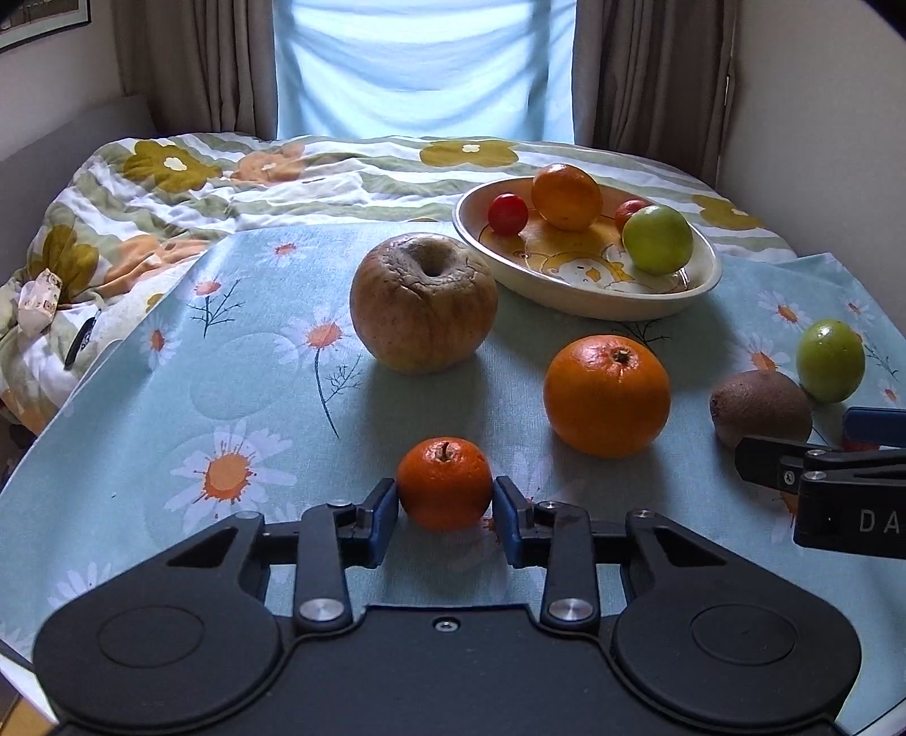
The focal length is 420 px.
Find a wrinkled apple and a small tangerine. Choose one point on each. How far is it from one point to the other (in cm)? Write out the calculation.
Wrinkled apple: pixel (423, 302), depth ≈ 17.7 cm
Small tangerine: pixel (445, 482), depth ≈ 13.9 cm
Difference across the image ≈ 6.8 cm
Depth difference = 17.7 - 13.9 = 3.8 cm
Straight-line distance = √(difference across the image² + depth difference²) = √(6.8² + 3.8²) = 7.8 cm
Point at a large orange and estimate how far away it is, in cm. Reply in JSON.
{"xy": [607, 394], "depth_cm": 15.9}
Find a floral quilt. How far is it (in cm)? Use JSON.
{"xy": [339, 169], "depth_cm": 94.3}
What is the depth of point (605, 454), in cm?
17.0
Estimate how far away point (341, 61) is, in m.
1.159
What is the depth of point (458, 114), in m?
1.311
